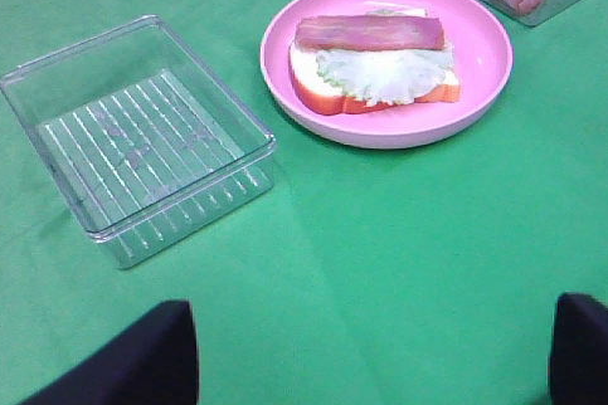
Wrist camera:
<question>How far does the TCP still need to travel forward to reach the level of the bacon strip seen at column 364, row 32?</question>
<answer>44.3 cm.</answer>
